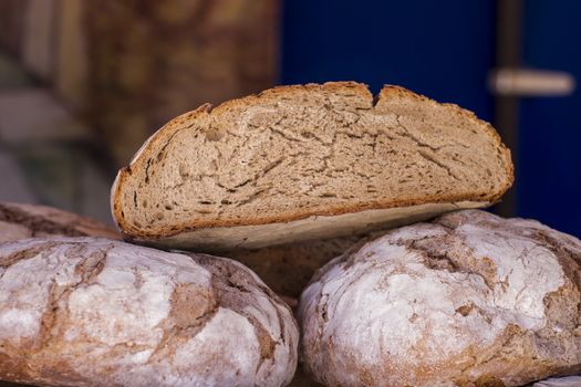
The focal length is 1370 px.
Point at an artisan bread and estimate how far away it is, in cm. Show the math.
Position in the image: (308, 168)
Endpoints: (112, 191), (504, 148)
Size in pixels = √((504 - 112)² + (191 - 148)²) = 394 px
Real size ≈ 26.0 cm
Distance = focal length · real size / size in pixels = 1370 · 26.0 / 394 = 90.4 cm
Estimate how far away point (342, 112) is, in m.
0.902
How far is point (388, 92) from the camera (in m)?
0.899
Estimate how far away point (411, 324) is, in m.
0.838
